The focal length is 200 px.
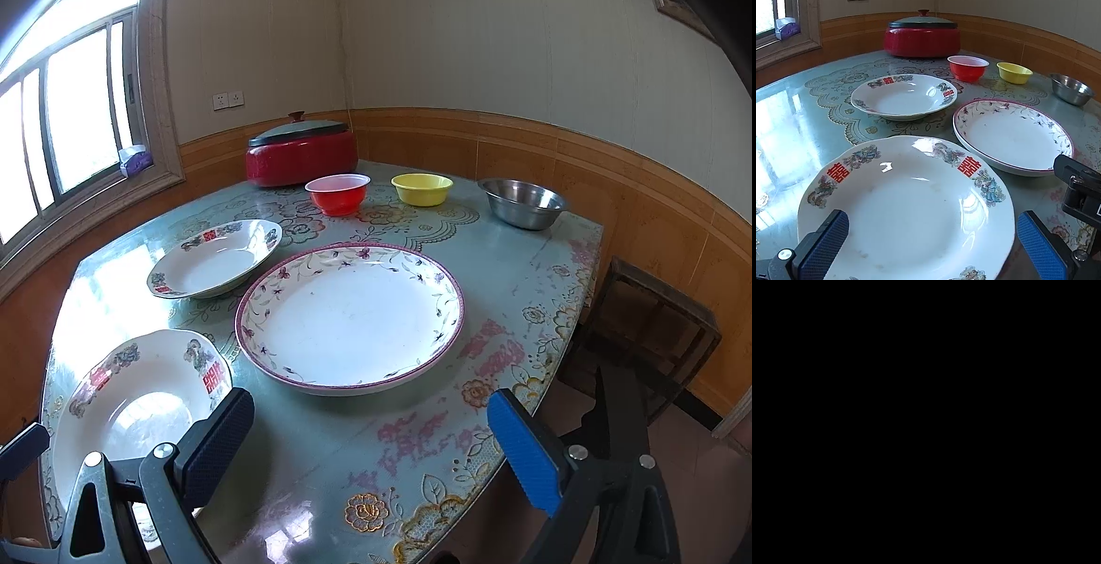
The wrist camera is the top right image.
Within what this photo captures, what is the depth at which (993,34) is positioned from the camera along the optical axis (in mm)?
1433

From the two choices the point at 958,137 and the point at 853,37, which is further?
the point at 853,37

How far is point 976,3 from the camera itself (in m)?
1.394

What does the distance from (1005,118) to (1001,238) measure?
0.880 ft

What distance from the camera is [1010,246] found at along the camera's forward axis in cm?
13.6

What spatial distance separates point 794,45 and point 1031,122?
1422 millimetres

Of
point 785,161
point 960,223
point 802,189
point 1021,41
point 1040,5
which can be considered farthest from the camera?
point 1021,41

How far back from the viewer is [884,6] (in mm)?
1339

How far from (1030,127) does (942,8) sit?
1806 mm

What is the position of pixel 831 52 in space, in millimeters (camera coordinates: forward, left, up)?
(1238, 696, 639)

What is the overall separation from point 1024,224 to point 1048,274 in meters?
0.038

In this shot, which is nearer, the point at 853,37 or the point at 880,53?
the point at 880,53

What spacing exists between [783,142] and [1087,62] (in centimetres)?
158.0

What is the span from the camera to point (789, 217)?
0.612 feet

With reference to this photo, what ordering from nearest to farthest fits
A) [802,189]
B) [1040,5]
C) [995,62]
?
[802,189] < [995,62] < [1040,5]

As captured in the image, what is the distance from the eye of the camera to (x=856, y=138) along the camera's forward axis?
0.316 m

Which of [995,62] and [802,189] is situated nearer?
[802,189]

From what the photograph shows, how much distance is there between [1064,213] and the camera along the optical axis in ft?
0.668

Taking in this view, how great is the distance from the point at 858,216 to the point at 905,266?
7.2cm

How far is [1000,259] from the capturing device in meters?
0.129

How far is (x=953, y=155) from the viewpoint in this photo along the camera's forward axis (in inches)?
9.21

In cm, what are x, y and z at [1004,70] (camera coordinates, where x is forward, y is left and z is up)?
(54.2, -22.2, 20.9)

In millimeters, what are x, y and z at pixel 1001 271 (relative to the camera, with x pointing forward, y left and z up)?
(153, -69, -124)
